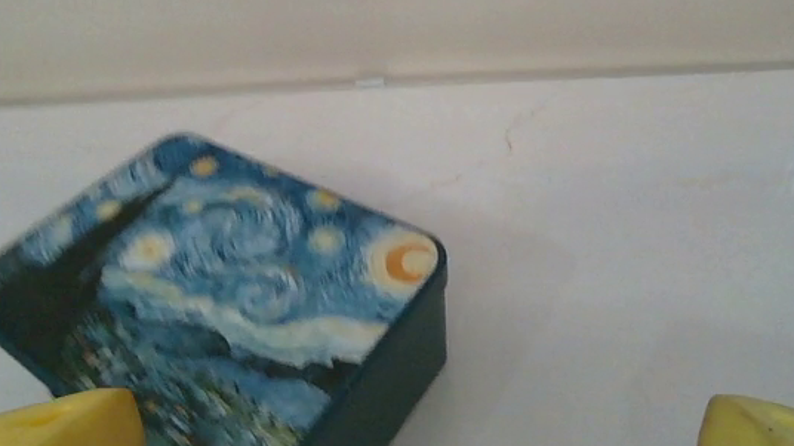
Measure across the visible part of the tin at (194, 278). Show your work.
Real size ≈ 18.7 cm
Endpoints: (86, 190), (391, 439)
Size in pixels = √((391 − 86)² + (439 − 190)²) = 394 px
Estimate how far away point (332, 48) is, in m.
0.489
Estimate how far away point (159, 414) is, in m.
0.194
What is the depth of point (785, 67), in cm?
48.1
